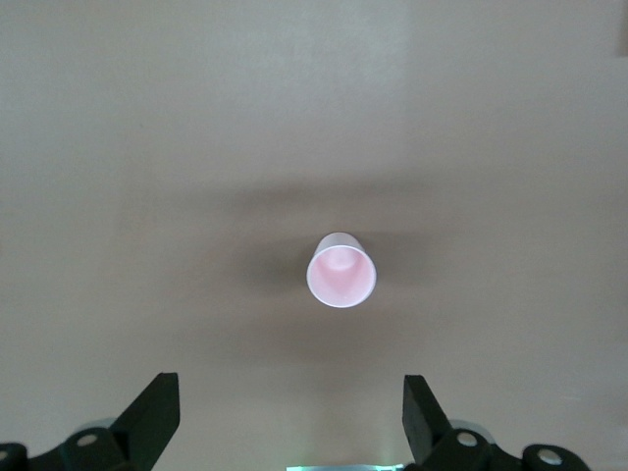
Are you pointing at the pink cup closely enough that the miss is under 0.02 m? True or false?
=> false
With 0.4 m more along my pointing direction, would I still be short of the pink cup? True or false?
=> false
